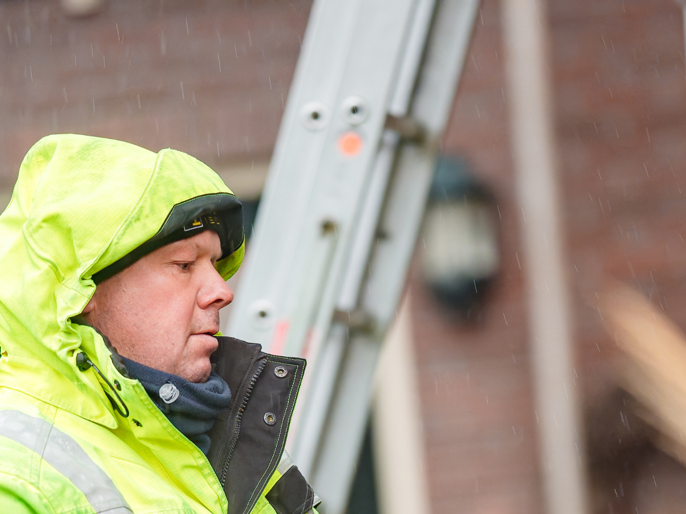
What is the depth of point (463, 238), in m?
9.449
